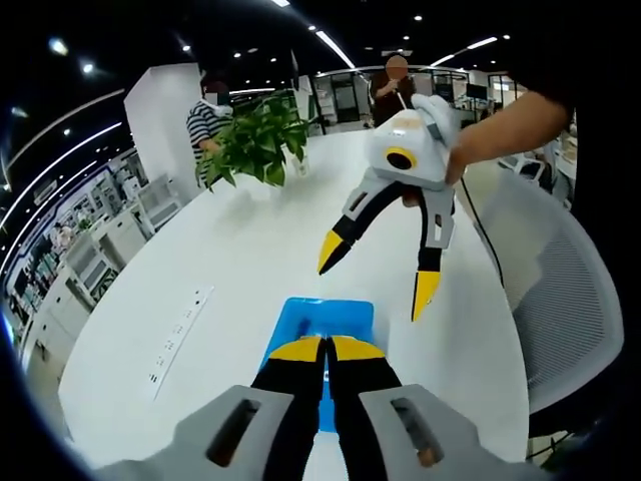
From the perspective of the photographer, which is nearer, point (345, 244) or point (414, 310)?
point (414, 310)

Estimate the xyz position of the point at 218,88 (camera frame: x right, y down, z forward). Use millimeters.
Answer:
(-758, -1092, 1076)

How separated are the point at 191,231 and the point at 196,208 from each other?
0.835 ft

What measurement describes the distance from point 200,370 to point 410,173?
39.9 cm

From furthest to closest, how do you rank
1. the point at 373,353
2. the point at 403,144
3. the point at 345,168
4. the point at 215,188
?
the point at 215,188, the point at 345,168, the point at 403,144, the point at 373,353

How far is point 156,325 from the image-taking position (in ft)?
1.106

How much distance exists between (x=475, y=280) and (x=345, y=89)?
251.29 inches

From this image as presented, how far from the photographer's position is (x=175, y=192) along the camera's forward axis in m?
2.044

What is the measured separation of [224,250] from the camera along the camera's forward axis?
1.708 ft

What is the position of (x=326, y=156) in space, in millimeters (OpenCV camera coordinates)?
(5, -444, 1048)

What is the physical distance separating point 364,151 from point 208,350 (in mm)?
1057

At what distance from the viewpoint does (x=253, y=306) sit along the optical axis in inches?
13.98

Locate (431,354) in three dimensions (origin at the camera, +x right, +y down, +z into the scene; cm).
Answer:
(14.2, 15.0, 22.8)

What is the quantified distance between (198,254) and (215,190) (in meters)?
0.603

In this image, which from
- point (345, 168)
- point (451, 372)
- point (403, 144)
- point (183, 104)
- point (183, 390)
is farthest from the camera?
point (183, 104)

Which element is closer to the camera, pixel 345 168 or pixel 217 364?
pixel 217 364

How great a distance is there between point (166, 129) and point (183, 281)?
3073 millimetres

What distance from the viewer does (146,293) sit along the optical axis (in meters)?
0.431

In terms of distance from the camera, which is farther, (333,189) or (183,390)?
(333,189)

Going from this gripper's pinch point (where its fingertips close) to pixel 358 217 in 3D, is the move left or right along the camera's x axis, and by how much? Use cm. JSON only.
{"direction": "right", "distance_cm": 3.1}

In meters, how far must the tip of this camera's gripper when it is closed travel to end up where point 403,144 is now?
0.151

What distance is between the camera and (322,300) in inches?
11.07

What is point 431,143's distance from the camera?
0.140 m

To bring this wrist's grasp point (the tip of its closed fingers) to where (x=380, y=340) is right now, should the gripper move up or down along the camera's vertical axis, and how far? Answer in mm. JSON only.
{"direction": "down", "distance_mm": 79}

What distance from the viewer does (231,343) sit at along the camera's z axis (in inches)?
11.69

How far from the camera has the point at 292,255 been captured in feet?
1.481

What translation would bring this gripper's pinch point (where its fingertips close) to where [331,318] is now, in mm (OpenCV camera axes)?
(5, 52, 177)
